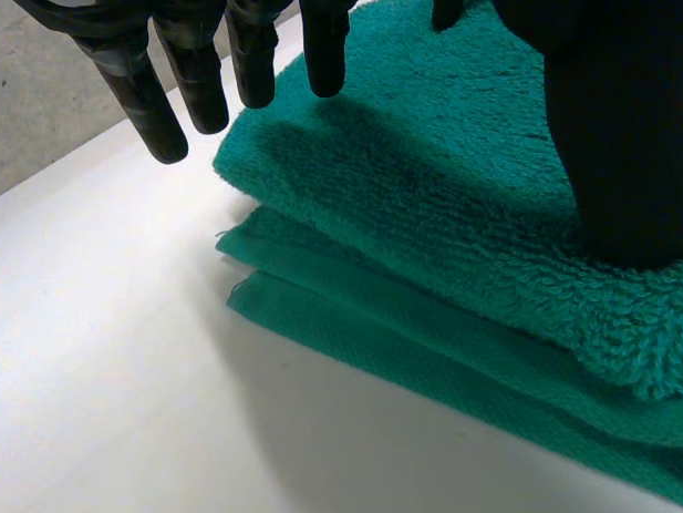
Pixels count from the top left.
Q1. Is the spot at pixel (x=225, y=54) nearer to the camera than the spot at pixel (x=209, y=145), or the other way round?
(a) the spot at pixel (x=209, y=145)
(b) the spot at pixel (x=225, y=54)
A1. a

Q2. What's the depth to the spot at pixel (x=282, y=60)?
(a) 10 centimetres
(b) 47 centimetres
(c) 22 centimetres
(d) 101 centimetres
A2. b

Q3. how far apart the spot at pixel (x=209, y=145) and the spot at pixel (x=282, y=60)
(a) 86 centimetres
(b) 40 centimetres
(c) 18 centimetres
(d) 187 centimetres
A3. c

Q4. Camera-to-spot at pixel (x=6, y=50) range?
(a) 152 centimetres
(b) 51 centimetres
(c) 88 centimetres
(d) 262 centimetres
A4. b

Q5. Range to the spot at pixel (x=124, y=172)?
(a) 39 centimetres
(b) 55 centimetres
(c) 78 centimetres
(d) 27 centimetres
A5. a

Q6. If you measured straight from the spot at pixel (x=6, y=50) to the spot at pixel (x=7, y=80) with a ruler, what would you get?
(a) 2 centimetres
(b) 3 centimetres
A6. b

